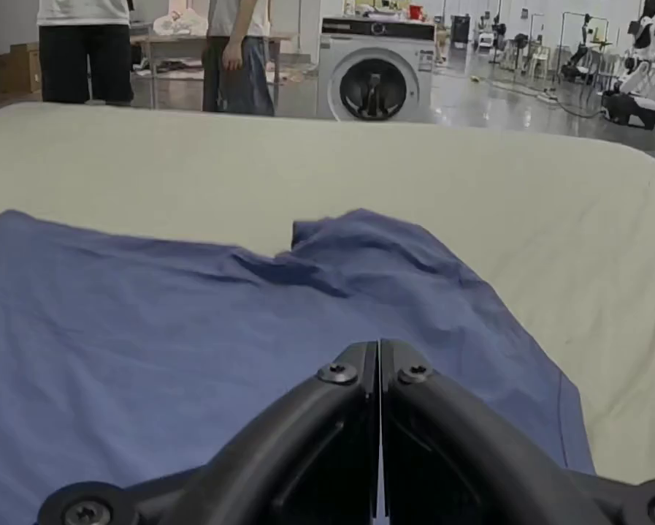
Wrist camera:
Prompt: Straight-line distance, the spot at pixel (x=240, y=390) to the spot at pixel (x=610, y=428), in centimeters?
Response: 28.2

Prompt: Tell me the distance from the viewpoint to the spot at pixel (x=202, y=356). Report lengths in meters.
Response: 0.341

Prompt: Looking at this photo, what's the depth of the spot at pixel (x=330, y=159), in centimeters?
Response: 74.8

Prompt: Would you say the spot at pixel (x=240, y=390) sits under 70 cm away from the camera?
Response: Yes.

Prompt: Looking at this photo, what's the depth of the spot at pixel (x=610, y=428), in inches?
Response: 10.1

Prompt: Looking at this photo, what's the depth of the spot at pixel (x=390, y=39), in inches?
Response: 69.5

